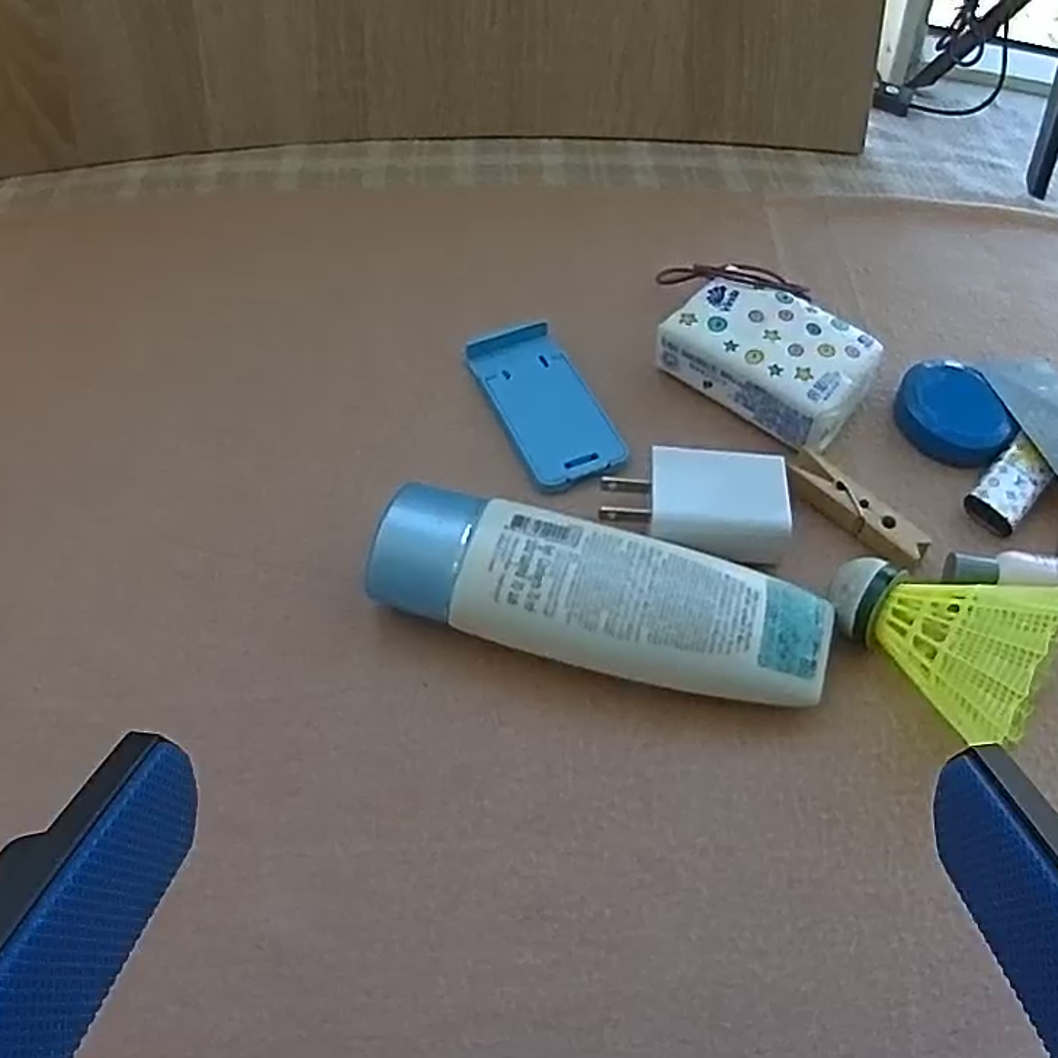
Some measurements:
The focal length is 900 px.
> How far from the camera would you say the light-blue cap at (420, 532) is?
I'd estimate 27.1cm.
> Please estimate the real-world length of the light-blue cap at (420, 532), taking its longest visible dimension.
Looks like 4.0cm.
